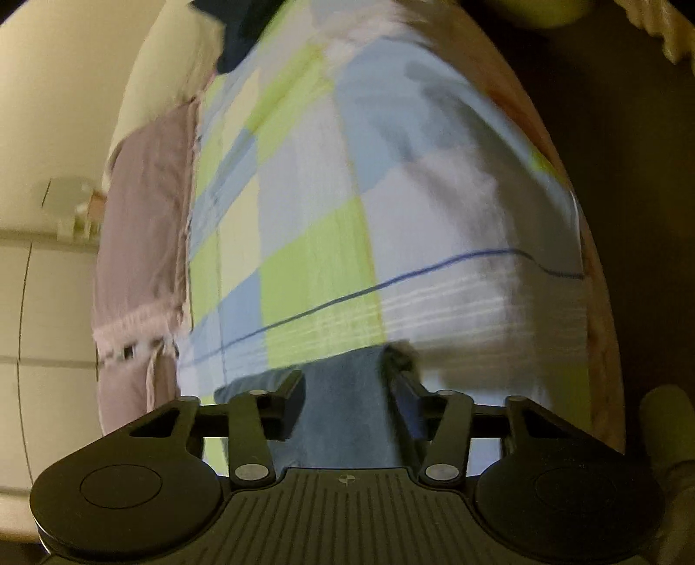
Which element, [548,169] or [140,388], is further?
[140,388]

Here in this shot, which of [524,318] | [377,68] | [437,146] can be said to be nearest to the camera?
[524,318]

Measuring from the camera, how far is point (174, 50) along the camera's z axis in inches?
24.63

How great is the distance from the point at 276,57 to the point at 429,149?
353 mm

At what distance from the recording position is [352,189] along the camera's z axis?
0.777ft

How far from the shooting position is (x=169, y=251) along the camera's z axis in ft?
2.160

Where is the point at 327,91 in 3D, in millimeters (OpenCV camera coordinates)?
(-19, -200, 264)

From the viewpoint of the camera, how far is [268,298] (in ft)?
1.104

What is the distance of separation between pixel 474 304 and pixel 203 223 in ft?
1.765

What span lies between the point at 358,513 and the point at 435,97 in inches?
9.09

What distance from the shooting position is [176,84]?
75.2 centimetres

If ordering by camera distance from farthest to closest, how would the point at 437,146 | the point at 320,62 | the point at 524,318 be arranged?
the point at 320,62 → the point at 437,146 → the point at 524,318

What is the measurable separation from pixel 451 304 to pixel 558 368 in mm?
74

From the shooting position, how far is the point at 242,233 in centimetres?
40.5

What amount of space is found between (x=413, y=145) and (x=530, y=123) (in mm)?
94

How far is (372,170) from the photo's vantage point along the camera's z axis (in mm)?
219

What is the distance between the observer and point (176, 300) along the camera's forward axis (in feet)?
2.105

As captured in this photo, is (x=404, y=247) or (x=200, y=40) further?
(x=200, y=40)

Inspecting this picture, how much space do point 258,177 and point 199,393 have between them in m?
0.411

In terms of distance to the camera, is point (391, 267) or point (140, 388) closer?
point (391, 267)

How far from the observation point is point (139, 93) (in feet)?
2.492

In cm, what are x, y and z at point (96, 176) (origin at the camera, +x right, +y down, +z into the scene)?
(-145.9, -71.6, 136.0)

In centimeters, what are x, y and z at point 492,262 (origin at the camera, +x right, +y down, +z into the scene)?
(7.9, -2.0, 16.3)
